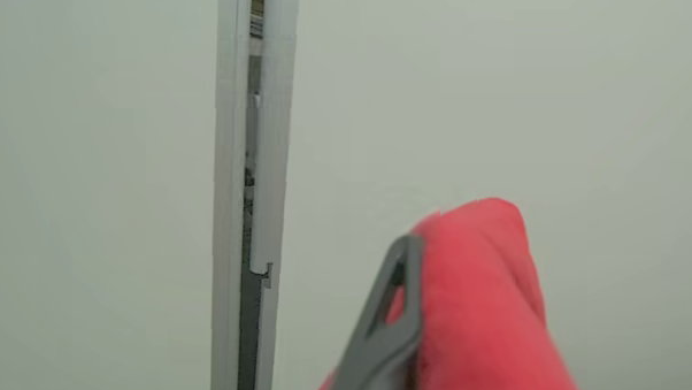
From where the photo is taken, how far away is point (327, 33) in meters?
0.636

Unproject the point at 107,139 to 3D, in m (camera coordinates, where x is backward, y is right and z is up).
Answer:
(-0.607, -0.237, 0.054)

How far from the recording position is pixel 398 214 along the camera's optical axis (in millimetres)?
712

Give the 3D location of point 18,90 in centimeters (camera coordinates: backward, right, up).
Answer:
(-57.4, -30.3, 9.7)

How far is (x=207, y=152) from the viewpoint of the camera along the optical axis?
64.0 cm

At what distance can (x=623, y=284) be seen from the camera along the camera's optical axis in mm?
849

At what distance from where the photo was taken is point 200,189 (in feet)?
2.121

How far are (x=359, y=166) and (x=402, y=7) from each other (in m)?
0.189

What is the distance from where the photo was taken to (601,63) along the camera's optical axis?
2.399 feet

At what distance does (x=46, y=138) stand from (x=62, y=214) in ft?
0.253

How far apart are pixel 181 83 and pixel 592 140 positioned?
537 millimetres

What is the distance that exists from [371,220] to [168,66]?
282mm

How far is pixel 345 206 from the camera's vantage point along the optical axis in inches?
27.27

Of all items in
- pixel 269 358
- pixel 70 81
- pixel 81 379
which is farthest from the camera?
pixel 269 358

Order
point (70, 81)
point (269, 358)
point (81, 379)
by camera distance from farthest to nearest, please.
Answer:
point (269, 358) > point (81, 379) > point (70, 81)

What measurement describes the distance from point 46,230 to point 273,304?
0.249 m

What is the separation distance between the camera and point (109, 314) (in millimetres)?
650

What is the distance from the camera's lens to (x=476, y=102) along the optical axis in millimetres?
701

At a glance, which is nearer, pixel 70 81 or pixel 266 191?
pixel 70 81

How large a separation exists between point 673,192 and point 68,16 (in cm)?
82.9

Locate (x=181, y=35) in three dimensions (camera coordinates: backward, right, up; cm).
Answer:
(-60.3, -16.4, 16.0)

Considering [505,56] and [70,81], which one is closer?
[70,81]

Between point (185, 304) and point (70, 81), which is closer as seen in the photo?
point (70, 81)
